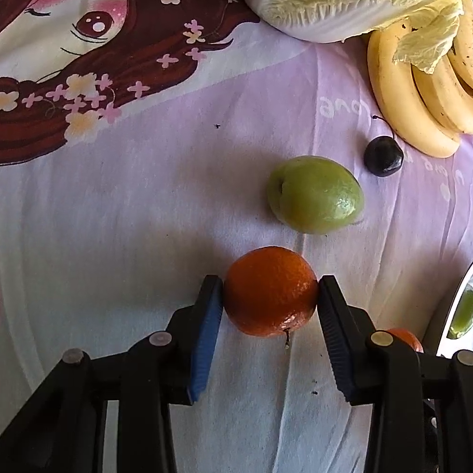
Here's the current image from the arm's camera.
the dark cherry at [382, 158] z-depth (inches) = 7.4
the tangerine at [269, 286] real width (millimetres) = 38
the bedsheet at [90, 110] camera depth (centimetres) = 11.4
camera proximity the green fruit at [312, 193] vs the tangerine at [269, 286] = tangerine
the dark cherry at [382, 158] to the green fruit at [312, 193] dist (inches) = 3.4
